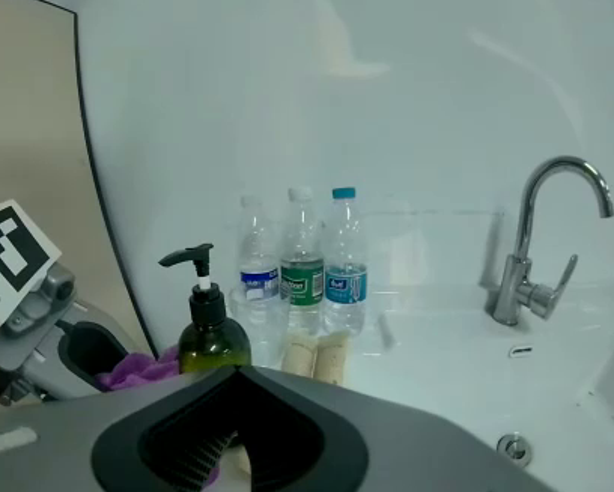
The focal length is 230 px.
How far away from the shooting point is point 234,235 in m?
0.431

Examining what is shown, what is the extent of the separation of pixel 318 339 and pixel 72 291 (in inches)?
11.95

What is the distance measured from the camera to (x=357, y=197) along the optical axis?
398 mm

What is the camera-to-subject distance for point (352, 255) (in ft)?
1.103

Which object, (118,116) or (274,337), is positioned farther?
(118,116)

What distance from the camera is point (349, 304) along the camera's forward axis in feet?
1.100

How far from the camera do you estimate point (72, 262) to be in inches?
13.75

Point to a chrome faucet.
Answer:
(510, 289)

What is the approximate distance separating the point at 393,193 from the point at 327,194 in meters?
0.112

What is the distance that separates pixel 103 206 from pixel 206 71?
1.417 feet

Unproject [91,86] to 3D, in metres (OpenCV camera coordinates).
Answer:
(-0.560, -0.474, 0.379)

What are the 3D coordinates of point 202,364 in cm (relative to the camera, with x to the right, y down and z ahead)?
(-7.3, 8.8, 14.1)

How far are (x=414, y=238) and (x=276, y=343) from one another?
293 millimetres

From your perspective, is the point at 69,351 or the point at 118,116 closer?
the point at 69,351

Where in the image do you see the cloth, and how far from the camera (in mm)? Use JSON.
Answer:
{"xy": [134, 367], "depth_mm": 132}

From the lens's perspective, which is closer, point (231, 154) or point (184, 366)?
point (184, 366)

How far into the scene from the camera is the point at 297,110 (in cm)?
37.4

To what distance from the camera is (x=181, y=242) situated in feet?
1.466

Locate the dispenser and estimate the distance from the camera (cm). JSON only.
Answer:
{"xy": [209, 336], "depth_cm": 14.8}

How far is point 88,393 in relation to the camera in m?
0.088
